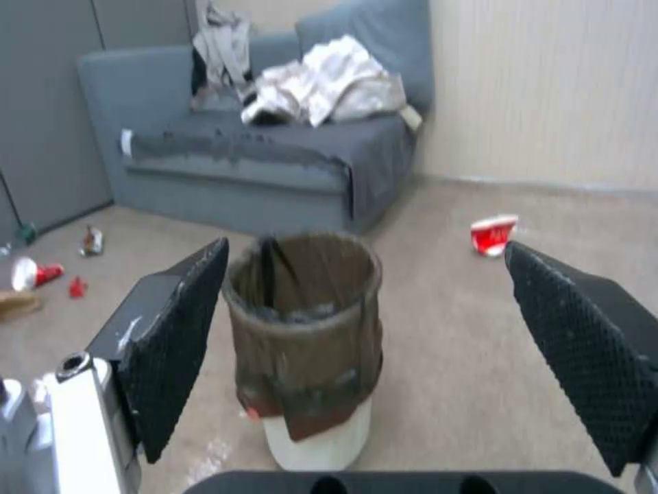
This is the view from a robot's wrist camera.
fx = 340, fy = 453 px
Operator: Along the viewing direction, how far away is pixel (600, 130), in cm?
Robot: I'd say 134 cm.
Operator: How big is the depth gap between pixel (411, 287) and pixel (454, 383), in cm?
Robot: Approximately 28 cm.
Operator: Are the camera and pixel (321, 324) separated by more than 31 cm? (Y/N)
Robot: Y
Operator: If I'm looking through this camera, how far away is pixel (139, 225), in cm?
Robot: Close to 157 cm.
